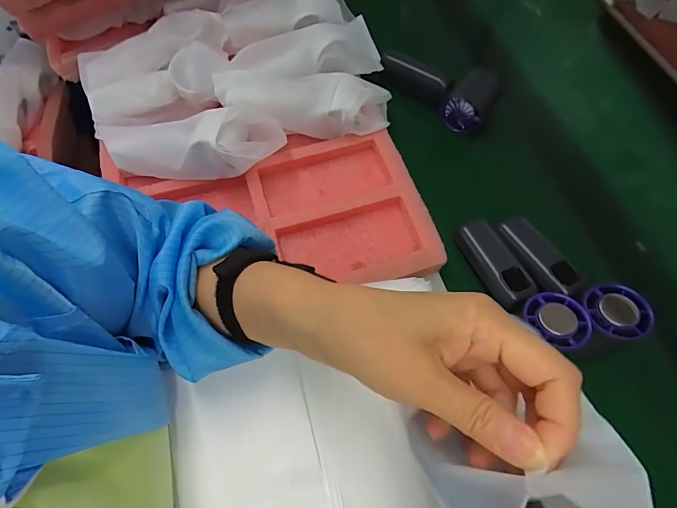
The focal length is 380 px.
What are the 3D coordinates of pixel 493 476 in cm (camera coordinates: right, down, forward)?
(6.8, 9.9, 17.5)

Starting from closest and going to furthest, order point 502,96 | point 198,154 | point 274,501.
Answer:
point 274,501 → point 198,154 → point 502,96

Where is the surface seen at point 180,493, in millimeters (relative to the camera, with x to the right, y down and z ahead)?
(-129, 195, 299)

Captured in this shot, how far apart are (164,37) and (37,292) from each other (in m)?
0.40

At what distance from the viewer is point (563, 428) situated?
16.0 cm

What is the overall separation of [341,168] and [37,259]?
333 mm

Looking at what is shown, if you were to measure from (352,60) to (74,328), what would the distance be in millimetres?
416

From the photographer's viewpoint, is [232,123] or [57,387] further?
[232,123]

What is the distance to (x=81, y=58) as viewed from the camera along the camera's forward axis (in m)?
0.46

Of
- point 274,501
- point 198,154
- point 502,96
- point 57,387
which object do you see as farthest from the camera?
point 502,96

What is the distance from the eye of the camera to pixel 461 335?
179mm

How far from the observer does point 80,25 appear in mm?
503

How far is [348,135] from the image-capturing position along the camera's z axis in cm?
44.7

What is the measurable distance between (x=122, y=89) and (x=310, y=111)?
231 mm

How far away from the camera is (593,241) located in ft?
2.09

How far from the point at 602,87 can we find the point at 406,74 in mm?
293

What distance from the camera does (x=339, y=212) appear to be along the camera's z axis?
1.350 feet

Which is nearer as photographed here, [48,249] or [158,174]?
[48,249]

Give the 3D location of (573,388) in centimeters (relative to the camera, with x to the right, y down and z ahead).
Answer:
(9.4, 5.4, 16.2)

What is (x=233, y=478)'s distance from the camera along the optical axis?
0.31 metres

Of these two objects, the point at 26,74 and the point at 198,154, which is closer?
the point at 198,154

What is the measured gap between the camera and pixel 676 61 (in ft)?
1.72

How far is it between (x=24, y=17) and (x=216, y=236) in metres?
0.44
